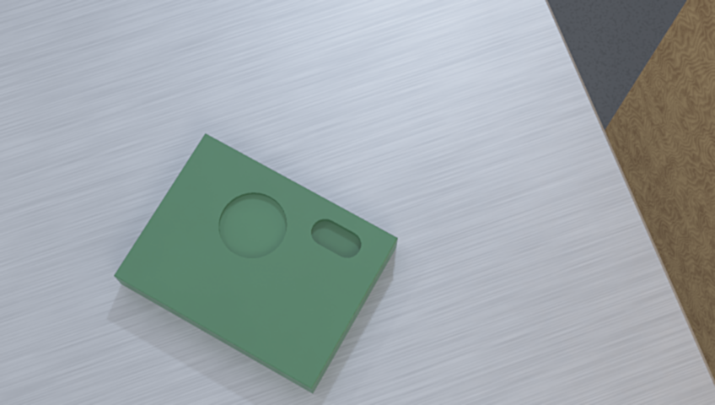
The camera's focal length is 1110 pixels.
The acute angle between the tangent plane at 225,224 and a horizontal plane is 0°.
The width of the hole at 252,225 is 3.6cm.
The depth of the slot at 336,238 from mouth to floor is 0.5cm.
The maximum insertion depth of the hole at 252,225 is 0.3cm.
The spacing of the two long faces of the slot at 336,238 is 1.5cm.
